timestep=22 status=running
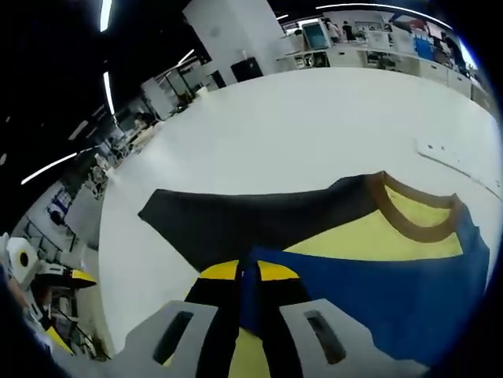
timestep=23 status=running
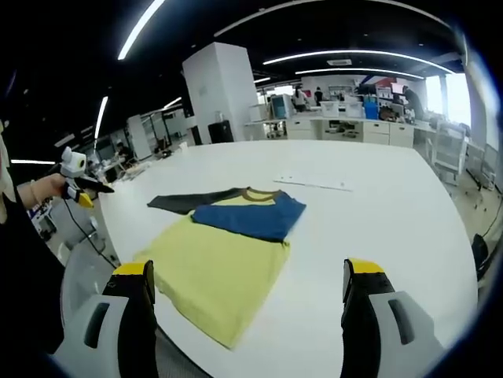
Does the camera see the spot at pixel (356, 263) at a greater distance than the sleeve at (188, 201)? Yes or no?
No.
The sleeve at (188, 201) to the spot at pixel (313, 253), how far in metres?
0.48 m.
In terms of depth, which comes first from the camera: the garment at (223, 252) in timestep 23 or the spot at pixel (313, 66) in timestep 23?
The garment at (223, 252) in timestep 23.
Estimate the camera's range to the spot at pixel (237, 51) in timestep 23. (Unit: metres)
2.60 m.
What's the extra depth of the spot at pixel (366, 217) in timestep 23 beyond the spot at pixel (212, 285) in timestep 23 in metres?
0.06 m.
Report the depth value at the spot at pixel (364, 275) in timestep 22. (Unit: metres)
0.10 m.
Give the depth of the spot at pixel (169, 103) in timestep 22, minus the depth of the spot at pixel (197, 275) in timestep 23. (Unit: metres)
4.53 m.
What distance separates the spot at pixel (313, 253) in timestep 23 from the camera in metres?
0.30 m.
